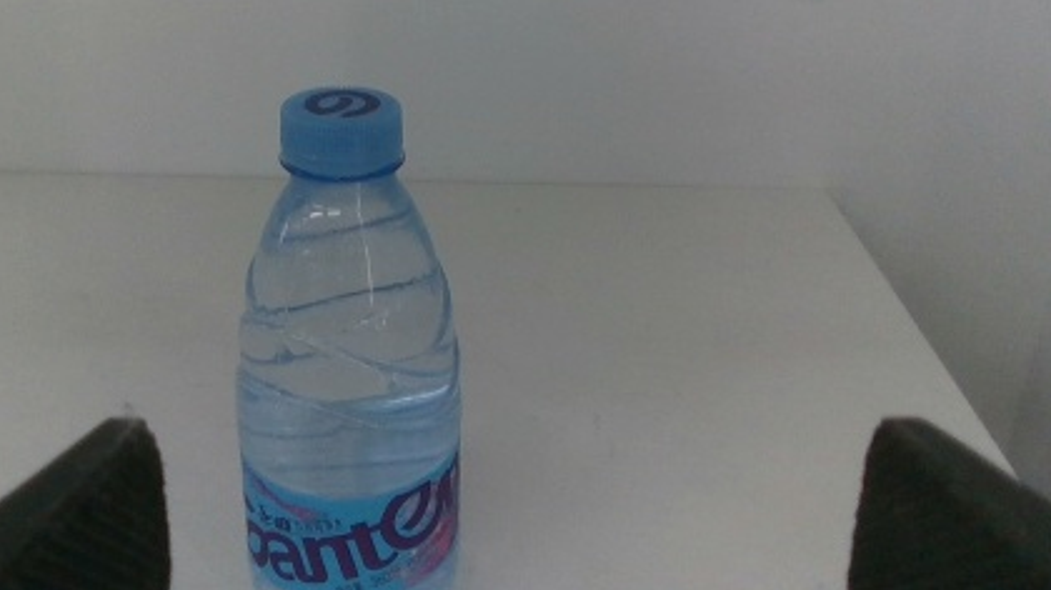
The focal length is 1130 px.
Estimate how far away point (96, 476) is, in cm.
9.9
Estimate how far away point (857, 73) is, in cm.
63.6
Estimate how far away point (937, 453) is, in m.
0.106
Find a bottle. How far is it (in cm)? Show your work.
Pixel: (349, 406)
Endpoints: (238, 367), (459, 367)
Span in the image = 459 - 238 = 221 px
Physical span ≈ 6.4 cm
Depth = focal length * physical span / span in the image = 1130 * 6.4 / 221 = 32.7 cm
